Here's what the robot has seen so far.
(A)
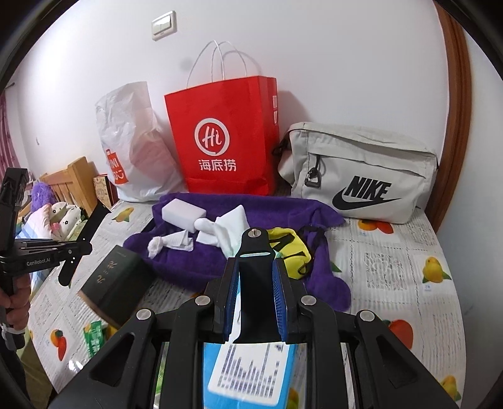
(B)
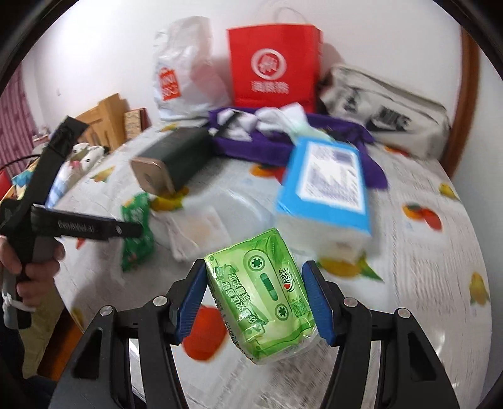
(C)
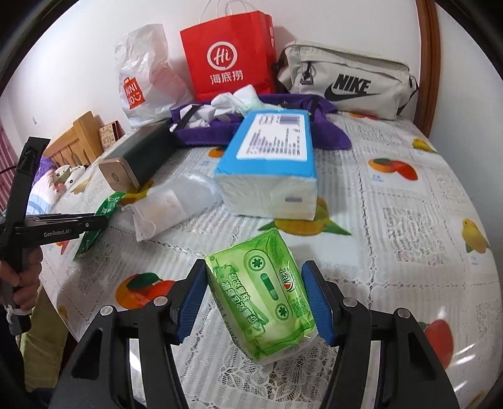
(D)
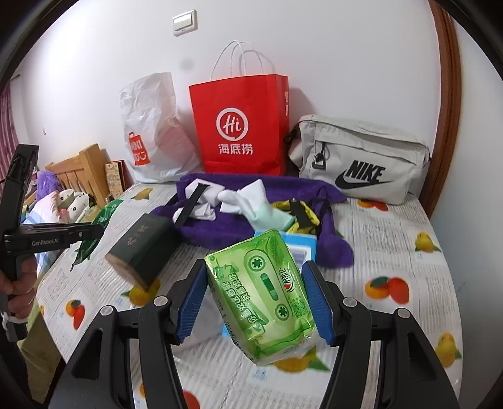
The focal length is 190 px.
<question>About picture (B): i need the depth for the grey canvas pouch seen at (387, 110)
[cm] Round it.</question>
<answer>33</answer>
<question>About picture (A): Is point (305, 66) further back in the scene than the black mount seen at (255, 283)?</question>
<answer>Yes</answer>
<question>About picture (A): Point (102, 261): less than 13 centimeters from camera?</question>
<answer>No</answer>
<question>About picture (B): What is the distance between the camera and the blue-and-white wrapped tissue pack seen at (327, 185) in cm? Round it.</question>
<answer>18</answer>
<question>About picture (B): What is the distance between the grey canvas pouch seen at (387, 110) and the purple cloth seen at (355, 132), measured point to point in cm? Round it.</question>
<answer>14</answer>
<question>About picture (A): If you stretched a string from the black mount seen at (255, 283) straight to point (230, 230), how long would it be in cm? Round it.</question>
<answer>16</answer>
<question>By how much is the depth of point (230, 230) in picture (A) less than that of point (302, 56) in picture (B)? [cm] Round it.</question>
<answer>7</answer>
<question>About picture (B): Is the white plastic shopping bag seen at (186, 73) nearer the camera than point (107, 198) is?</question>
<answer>No</answer>
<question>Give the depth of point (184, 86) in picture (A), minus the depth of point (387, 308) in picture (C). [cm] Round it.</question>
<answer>32</answer>
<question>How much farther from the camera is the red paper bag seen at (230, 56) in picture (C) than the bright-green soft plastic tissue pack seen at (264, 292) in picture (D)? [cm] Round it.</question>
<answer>27</answer>
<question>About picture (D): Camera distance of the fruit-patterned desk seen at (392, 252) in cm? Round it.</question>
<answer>29</answer>
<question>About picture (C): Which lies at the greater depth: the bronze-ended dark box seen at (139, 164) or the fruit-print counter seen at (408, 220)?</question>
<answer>bronze-ended dark box</answer>
